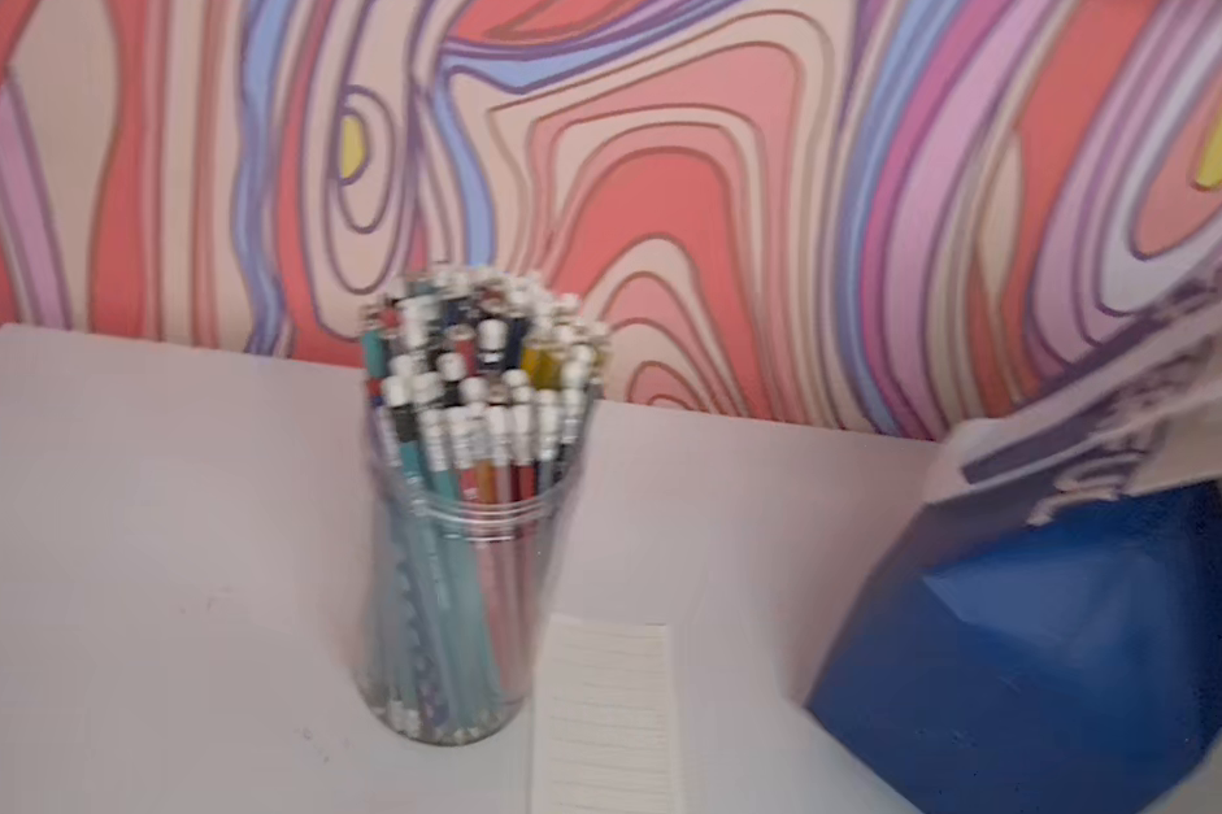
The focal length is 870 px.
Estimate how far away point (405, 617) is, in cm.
34.3
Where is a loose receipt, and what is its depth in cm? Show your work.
Pixel: (605, 769)
Endpoints: (529, 766), (684, 770)
Span in pixels = √((684 − 529)² + (770 − 766)²) = 155 px
Real span ≈ 7.3 cm
Distance = focal length × real span ÷ span in pixels = 870 × 7.3 ÷ 155 = 41.0 cm
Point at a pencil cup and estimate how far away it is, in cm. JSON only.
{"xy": [469, 532], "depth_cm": 29.6}
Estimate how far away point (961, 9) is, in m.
0.44
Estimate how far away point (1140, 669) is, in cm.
30.6
